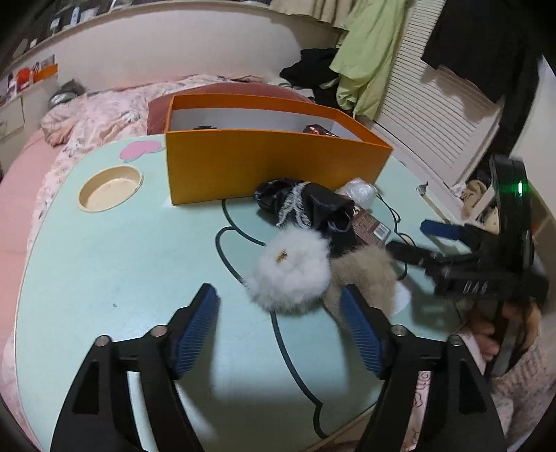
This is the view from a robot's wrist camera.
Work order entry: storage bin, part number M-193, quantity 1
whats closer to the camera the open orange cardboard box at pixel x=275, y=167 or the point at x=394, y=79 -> the open orange cardboard box at pixel x=275, y=167
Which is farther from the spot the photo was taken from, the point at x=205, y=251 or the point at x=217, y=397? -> the point at x=205, y=251
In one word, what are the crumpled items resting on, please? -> Table
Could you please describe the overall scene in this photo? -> A pale green tabletop holds an open orange-yellow box, a small pile of crumpled items in white, tan and black, and a thin dark cord. Black gripper fingers reach in from the bottom edge, and another dark gripper-like device is at the right, with a hand near it. Behind the table are pinkish fabrics, a light green cloth and a white slatted panel.
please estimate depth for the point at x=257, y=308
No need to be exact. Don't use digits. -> five inches
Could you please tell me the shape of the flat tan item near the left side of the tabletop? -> Round
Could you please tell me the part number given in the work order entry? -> M-193
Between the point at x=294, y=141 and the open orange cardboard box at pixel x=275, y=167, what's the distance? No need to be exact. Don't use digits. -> one inch
